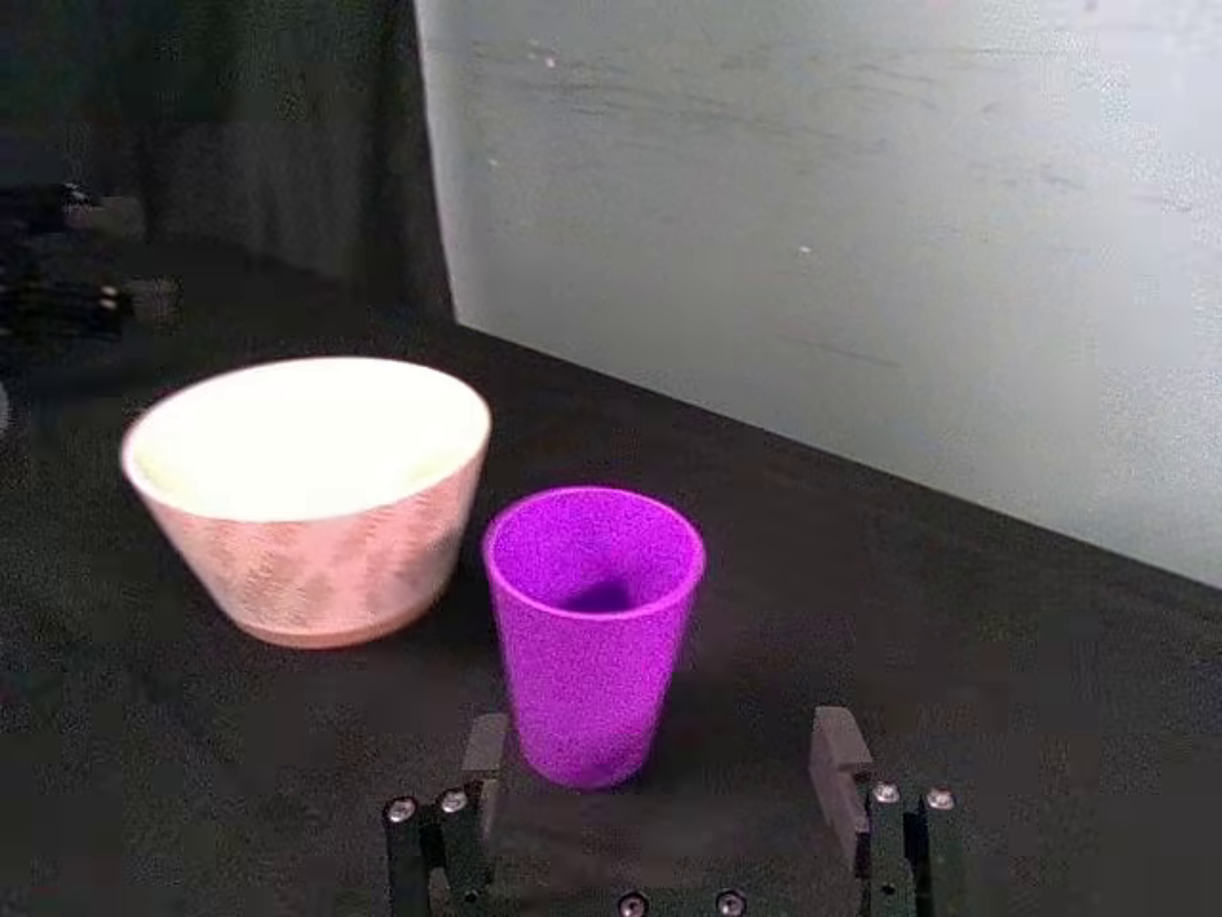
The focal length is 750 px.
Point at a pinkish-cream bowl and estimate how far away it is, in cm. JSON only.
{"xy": [308, 482], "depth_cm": 35.3}
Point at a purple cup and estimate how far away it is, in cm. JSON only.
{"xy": [596, 568], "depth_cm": 26.1}
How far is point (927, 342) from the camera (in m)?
0.689
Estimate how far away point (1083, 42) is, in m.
0.542
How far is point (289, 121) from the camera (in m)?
0.852
